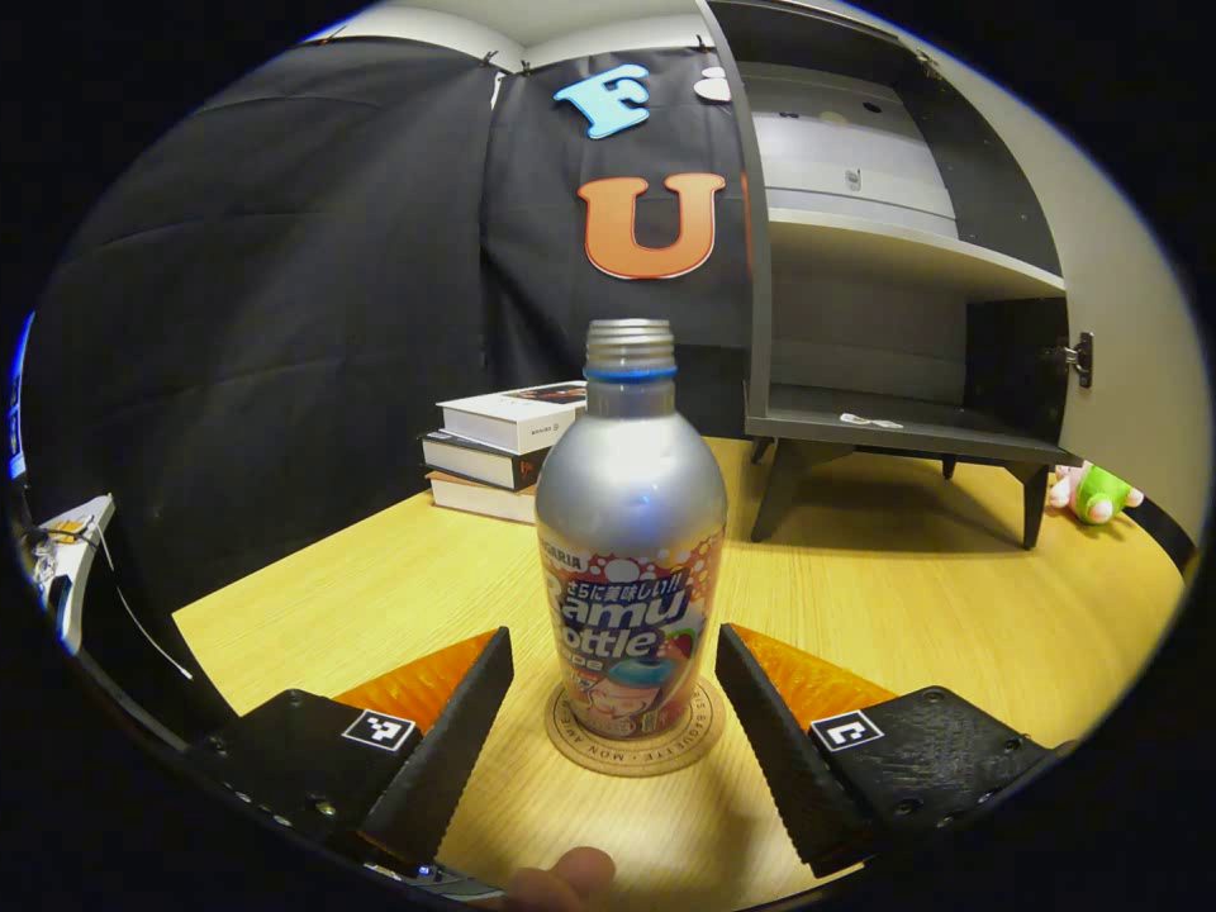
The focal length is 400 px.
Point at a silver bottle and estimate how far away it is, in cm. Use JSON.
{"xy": [630, 507], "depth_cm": 11.0}
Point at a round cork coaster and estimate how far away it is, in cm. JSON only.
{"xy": [636, 750], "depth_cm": 15.0}
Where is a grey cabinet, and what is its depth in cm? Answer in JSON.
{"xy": [896, 424], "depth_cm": 31.5}
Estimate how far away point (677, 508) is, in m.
0.113
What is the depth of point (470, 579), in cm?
31.0
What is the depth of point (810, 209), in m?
0.462
